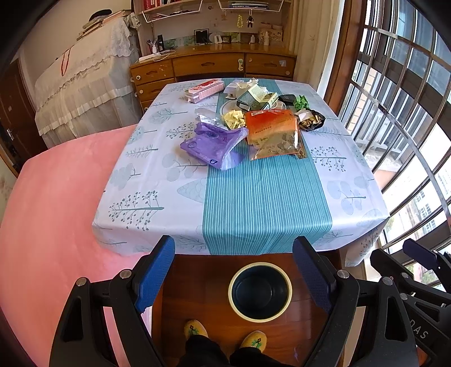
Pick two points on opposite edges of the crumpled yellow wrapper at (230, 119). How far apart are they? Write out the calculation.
Physical span ≈ 5.1 cm
Opposite edges: (223, 122), (244, 116)
Apparent span = sqrt((244 - 223)^2 + (122 - 116)^2) = 22 px
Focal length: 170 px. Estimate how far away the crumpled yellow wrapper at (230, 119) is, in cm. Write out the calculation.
Distance = focal length * physical span / apparent span = 170 * 5.1 / 22 = 39.4 cm
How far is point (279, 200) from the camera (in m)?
0.302
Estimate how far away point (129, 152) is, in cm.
38.8
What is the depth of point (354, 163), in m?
0.358
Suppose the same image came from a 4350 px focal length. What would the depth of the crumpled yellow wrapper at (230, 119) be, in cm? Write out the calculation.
Distance = focal length * physical span / apparent span = 4350 * 5.1 / 22 = 1008.4 cm
